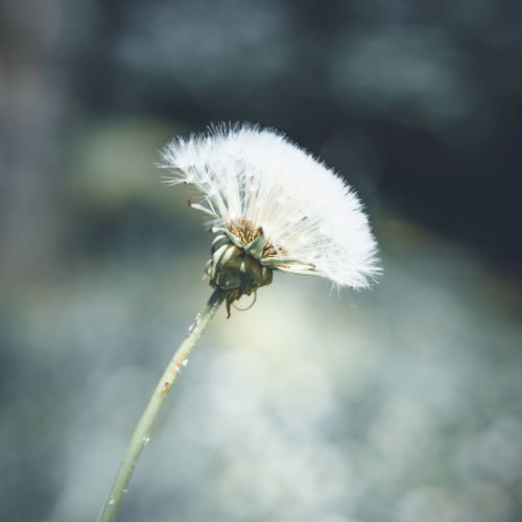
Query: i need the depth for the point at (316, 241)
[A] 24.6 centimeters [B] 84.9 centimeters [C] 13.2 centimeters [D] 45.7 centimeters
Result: C
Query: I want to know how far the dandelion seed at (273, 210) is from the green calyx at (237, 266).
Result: 1.3 centimeters.
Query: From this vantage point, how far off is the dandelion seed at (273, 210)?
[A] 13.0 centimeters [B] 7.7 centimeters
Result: A
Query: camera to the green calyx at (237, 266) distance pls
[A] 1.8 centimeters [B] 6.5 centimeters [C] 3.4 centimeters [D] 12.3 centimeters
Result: D
